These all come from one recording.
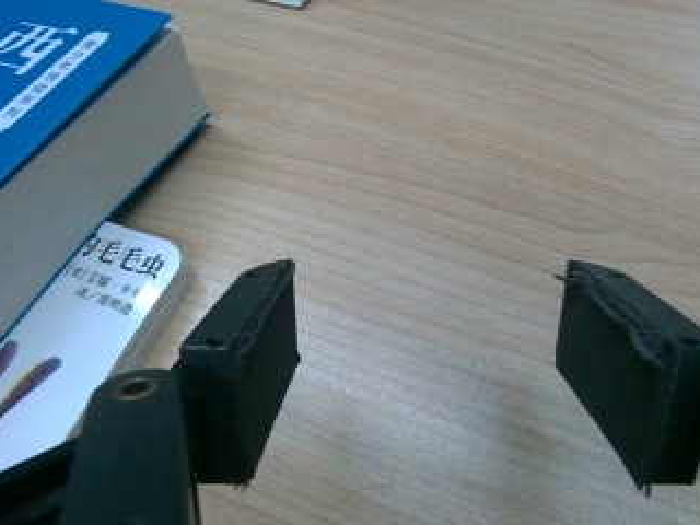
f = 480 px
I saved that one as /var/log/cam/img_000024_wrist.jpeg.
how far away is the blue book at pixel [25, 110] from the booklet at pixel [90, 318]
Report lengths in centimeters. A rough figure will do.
6 cm
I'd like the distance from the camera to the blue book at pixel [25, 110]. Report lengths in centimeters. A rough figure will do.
14 cm
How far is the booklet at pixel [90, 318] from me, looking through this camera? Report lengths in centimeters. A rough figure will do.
14 cm
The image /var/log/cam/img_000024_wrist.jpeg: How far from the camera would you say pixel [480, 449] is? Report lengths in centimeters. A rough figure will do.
12 cm
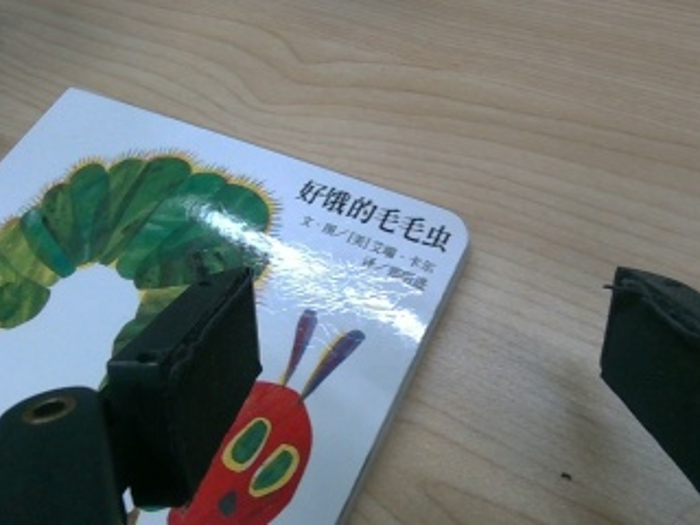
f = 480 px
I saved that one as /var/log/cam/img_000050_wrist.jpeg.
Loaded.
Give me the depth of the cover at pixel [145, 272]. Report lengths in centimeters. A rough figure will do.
15 cm
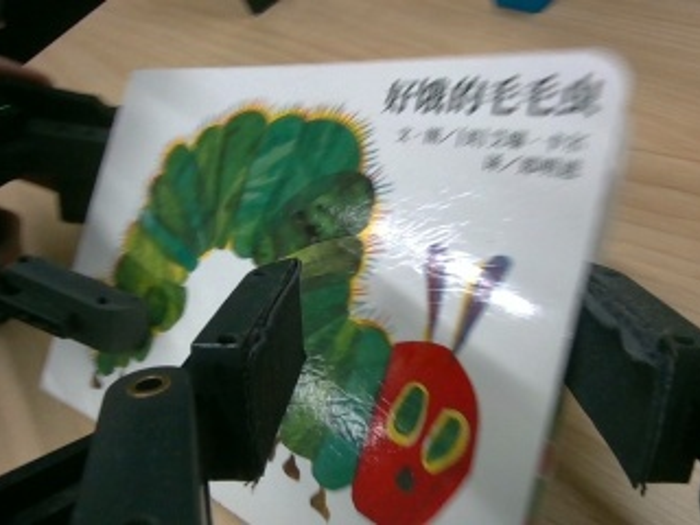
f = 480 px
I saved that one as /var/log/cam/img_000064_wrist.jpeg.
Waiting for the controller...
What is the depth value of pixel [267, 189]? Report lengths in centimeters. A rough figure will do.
15 cm
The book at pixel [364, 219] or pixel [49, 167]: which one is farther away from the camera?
Pixel [49, 167]
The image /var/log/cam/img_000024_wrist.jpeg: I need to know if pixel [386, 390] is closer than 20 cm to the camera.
Yes
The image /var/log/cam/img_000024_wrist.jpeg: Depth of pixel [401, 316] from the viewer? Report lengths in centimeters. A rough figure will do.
14 cm
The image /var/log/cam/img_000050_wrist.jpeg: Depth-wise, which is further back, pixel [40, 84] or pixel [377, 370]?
Pixel [40, 84]
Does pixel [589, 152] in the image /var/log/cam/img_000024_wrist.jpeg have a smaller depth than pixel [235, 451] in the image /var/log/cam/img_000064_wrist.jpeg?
No
